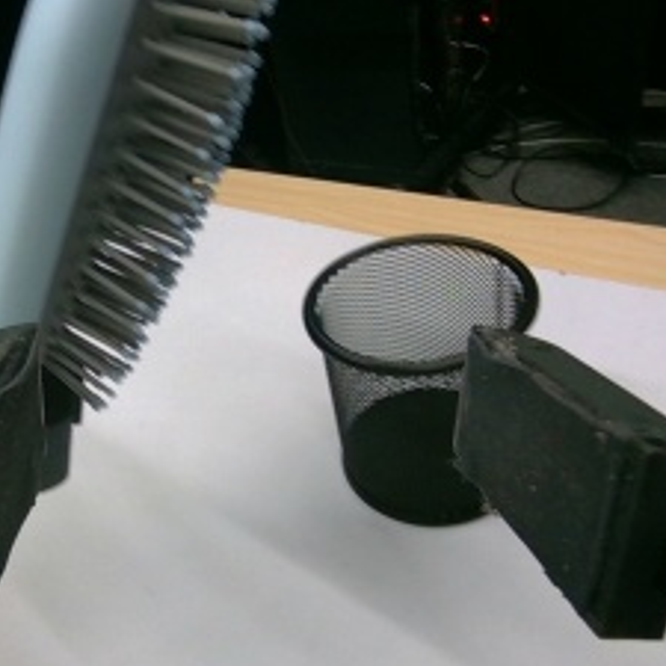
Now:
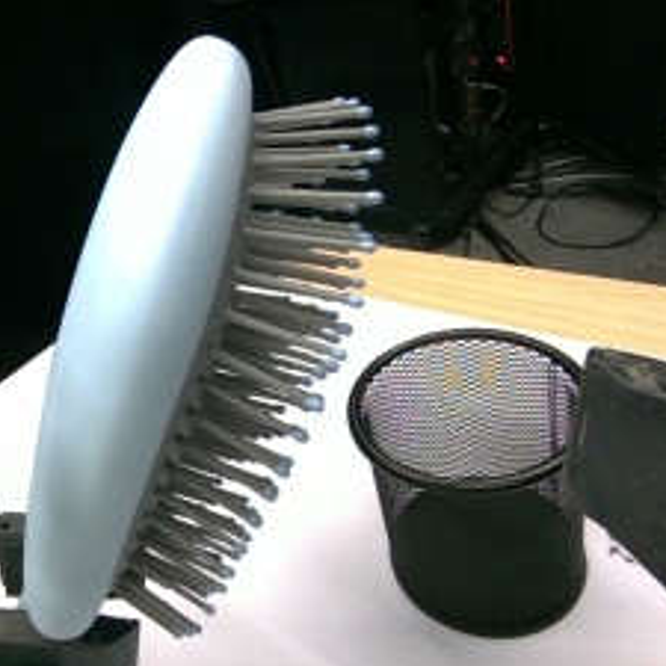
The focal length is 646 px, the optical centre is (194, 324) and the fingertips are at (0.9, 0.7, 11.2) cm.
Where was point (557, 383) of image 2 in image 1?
[505, 283]
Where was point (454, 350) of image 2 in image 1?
[410, 255]
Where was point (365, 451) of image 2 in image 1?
[319, 343]
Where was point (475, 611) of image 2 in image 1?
[409, 499]
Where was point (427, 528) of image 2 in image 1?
[370, 416]
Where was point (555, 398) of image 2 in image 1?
[501, 294]
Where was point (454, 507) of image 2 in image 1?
[396, 394]
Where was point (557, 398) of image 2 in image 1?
[504, 294]
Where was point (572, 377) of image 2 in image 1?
[519, 279]
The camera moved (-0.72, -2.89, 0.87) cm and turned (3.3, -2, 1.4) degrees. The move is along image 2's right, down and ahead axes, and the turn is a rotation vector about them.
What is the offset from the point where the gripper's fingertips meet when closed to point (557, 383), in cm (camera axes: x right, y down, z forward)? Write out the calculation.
Same point in image 1: (505, 283)
Lens distortion: small
Without the rotation = (505, 283) rotated by (-3.3, 2, -1.4) degrees = (532, 312)
Parallax in y = 312 - 383 = -71 px
Pixels from centre = 312 - 324 = -12 px
Depth = (focal length * move down - pixels from centre * move ahead) / parallax = (646 * (-2.89) - (-12) * 0.87) / (-71) = (-1866.94 - (-10.44)) / (-71) = -1856.5 / (-71) = 26.1 cm
Right of the camera: about 14.8 cm
Down from the camera: about 2.4 cm
From the fingertips = (right, down, depth) - fingertips = (14.8, 2.4, 26.1) - (0.9, 0.7, 11.2) = (13.9, 1.7, 14.9) cm
Would the fingertips close on that exact spot? no
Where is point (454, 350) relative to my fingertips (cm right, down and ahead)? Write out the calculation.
Same point in image 1: (410, 255)
Lens distortion: small
Without the rotation = (410, 255) rotated by (-3.3, 2, -1.4) degrees = (433, 286)
Parallax in y = 286 - 350 = -64 px
Pixels from centre = 286 - 324 = -38 px
Depth = (focal length * move down - pixels from centre * move ahead) / parallax = (646 * (-2.89) - (-38) * 0.87) / (-64) = (-1866.94 - (-33.06)) / (-64) = -1833.88 / (-64) = 28.7 cm
Right of the camera = (x - centre x) * depth / focal length = (454 - 194) * 28.7 / 646 = 11.6 cm
Down from the camera = (y - centre y) * depth / focal length = (350 - 324) * 28.7 / 646 = 1.2 cm
From the fingertips = (right, down, depth) - fingertips = (11.6, 1.2, 28.7) - (0.9, 0.7, 11.2) = (10.7, 0.5, 17.5) cm
Would the fingertips close on that exact spot? no
